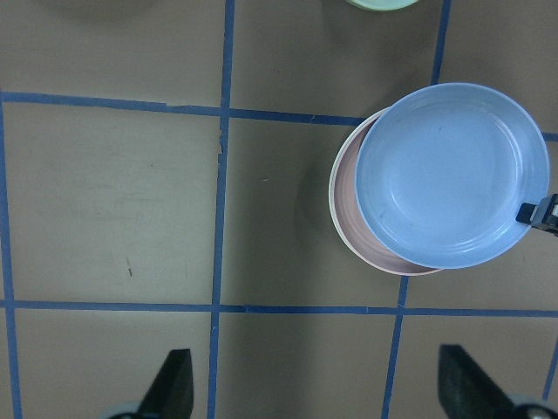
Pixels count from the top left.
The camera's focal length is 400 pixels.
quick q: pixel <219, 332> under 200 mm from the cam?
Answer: no
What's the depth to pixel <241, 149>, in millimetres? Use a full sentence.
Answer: From the viewpoint of this photo, pixel <241, 149> is 473 mm away.
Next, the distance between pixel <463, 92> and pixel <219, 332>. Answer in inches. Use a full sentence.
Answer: The distance separating pixel <463, 92> and pixel <219, 332> is roughly 15.9 in.
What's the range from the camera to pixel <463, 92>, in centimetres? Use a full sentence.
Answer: The estimated depth of pixel <463, 92> from the camera is 42.8 cm.
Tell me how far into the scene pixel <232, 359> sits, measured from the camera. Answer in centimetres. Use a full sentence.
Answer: The depth of pixel <232, 359> is 53.1 cm.
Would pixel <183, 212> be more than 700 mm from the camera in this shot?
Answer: no
